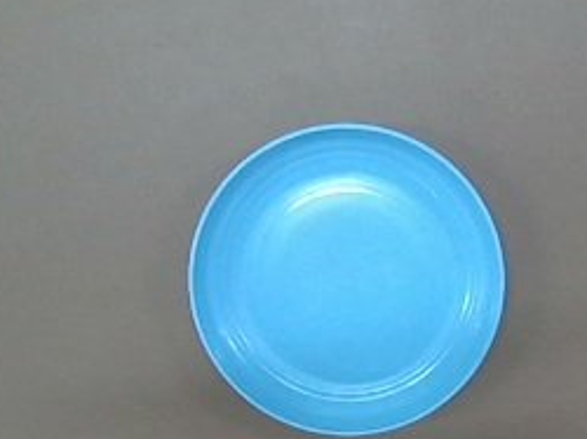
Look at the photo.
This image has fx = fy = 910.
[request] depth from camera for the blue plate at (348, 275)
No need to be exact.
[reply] Maybe 23 in.
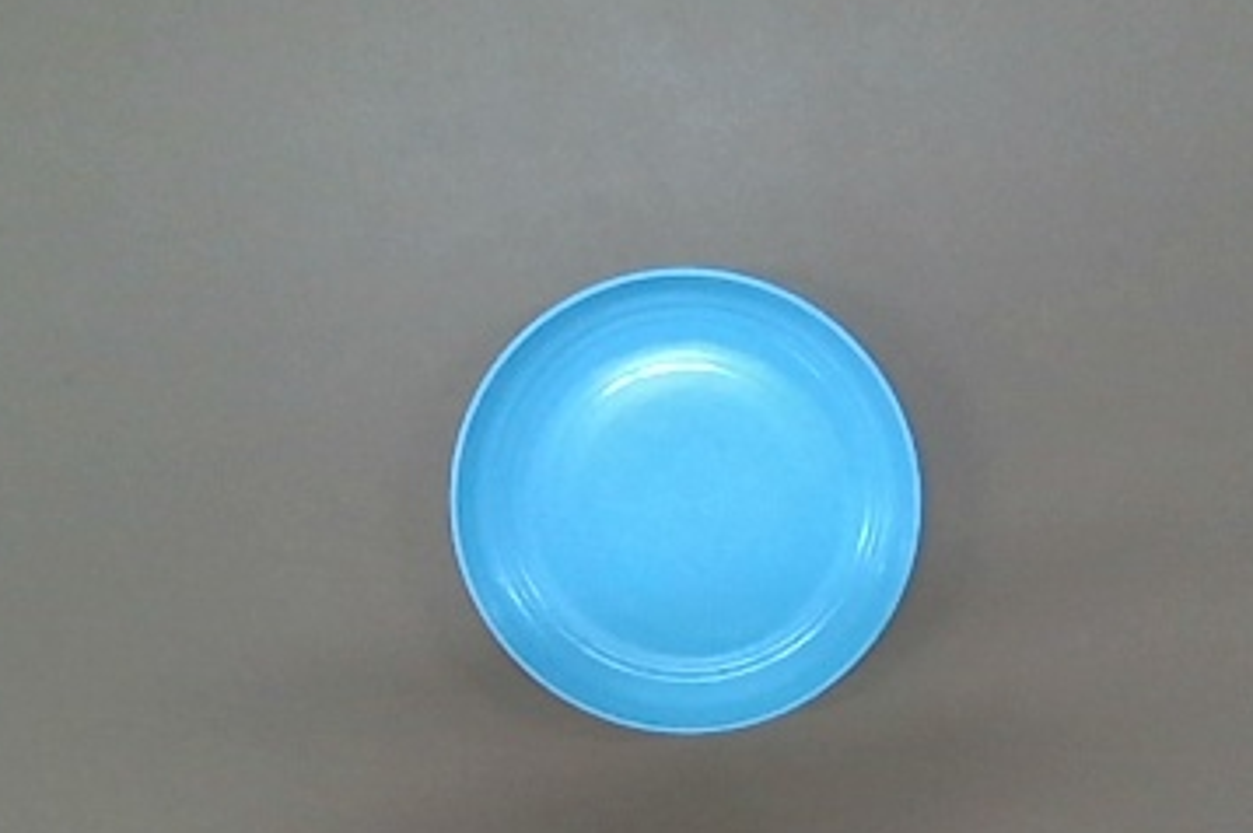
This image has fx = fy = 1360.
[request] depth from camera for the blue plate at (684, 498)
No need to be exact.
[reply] Maybe 23 in.
